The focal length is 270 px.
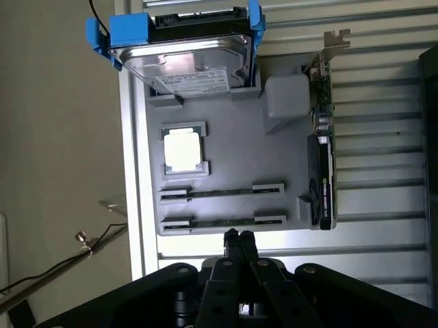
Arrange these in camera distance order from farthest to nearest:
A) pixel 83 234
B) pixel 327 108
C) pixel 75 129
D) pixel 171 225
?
pixel 75 129
pixel 83 234
pixel 171 225
pixel 327 108

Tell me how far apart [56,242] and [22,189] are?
303 mm

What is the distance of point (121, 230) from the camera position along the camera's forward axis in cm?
67.6

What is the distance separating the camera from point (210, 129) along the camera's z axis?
0.326 meters

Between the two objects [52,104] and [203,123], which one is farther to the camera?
[52,104]

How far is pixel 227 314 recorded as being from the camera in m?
0.073

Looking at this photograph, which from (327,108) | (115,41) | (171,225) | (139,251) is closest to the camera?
(115,41)

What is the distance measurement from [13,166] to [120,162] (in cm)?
53.6

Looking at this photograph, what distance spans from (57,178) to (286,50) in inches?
49.96

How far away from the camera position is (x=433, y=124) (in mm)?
292

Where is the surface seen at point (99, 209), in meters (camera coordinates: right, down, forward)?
(-0.549, 0.196, 1.238)

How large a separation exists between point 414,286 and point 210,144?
0.969ft

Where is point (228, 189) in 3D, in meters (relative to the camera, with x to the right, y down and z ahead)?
(0.013, 0.027, 0.325)

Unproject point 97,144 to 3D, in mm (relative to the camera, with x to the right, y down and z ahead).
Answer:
(-557, -101, 1235)

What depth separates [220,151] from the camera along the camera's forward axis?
325 millimetres

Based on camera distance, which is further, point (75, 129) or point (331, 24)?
point (75, 129)

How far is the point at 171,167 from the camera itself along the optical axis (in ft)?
1.056

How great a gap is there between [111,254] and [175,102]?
1141 mm

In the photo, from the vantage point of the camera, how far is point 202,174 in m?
0.319

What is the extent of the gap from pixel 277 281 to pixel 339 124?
27.6 centimetres

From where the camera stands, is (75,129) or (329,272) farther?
(75,129)

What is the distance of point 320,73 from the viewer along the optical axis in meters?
0.246

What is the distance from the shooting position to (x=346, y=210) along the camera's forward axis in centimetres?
32.4
